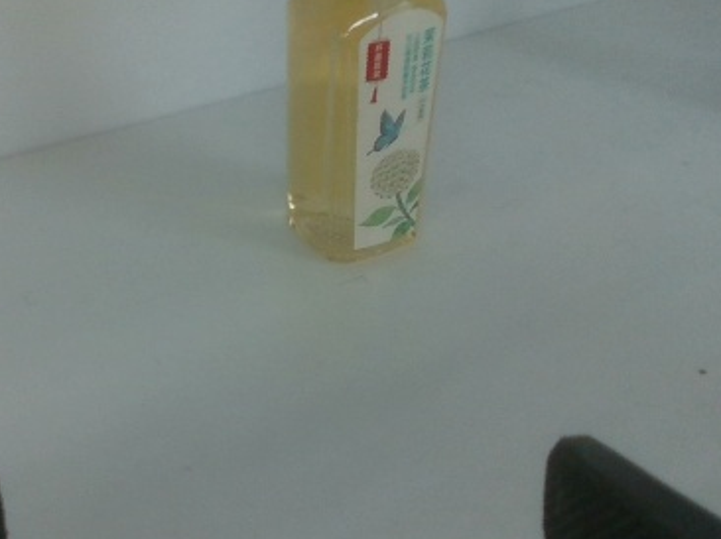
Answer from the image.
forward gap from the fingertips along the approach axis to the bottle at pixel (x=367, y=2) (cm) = 28.7
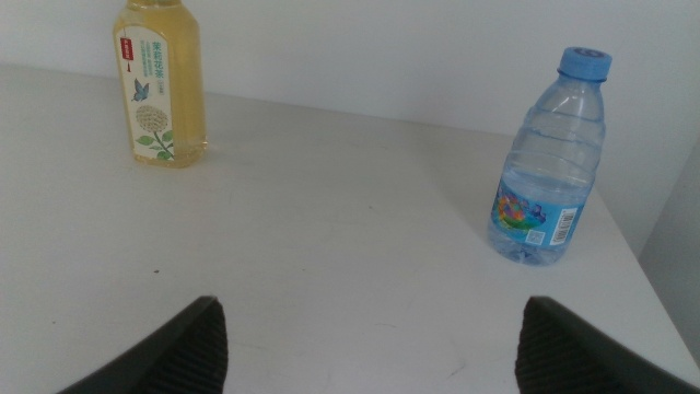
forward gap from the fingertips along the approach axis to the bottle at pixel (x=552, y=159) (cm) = 24.4
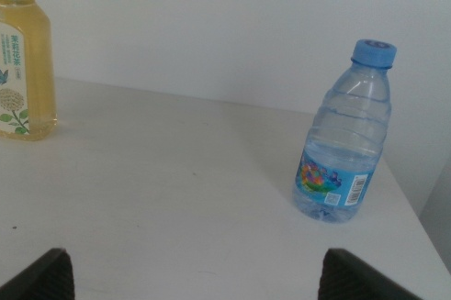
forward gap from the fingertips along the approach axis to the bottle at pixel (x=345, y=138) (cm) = 24.5
